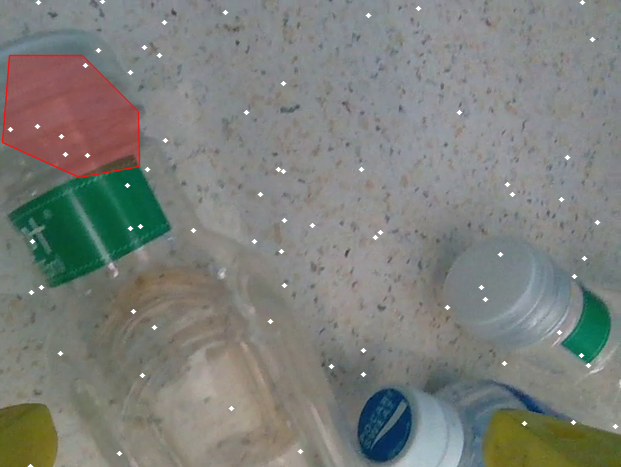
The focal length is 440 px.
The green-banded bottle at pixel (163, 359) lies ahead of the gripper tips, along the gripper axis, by 2 in.
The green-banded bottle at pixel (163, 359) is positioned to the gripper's left.
